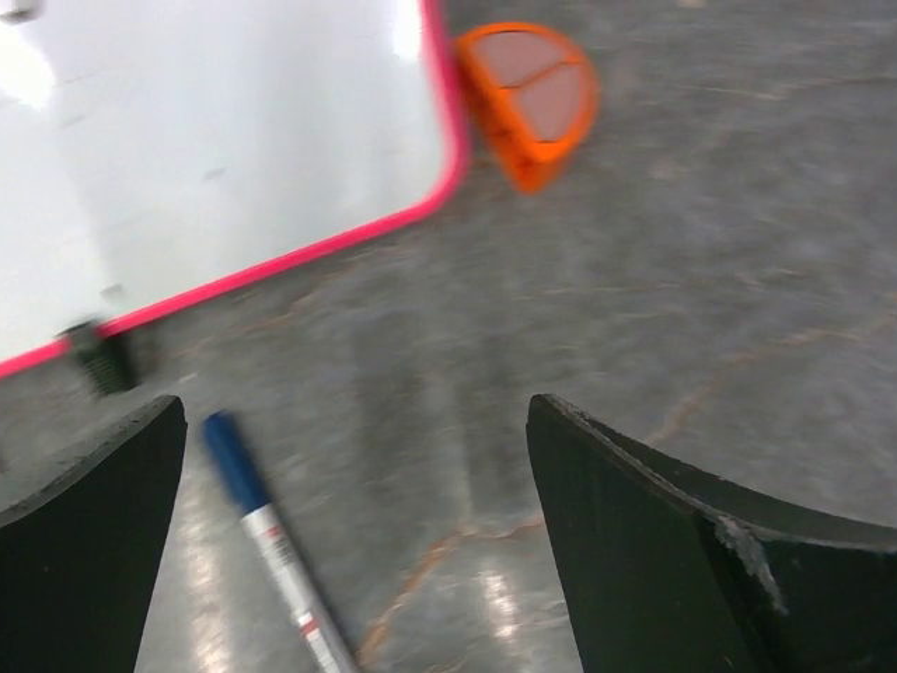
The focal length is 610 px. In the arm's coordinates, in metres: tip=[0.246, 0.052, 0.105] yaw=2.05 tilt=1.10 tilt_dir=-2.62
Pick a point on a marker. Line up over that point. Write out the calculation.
Marker: pixel (240, 476)
Spot straight below the gripper: (383, 431)
Gap right in the picture ≈ -0.056 m
Gap up in the picture ≈ -0.017 m
Picture right, in the arm's axes = (cos(yaw), sin(yaw)) = (cos(2.05), sin(2.05)) = (-0.461, 0.887)
Picture up, in the arm's axes = (-sin(yaw), cos(yaw)) = (-0.887, -0.461)
Move = gap right × picture right + gap up × picture up = -0.056 × (-0.461, 0.887) + (-0.017) × (-0.887, -0.461) = (0.041, -0.042) m
New position = tip + move = (0.246, 0.052) + (0.041, -0.042) = (0.287, 0.010) m
Length of the move = √(0.041² + (-0.042)²) = 0.059 m
Already lined up (within 0.02 m)? 0.059 ≥ 0.02, so no
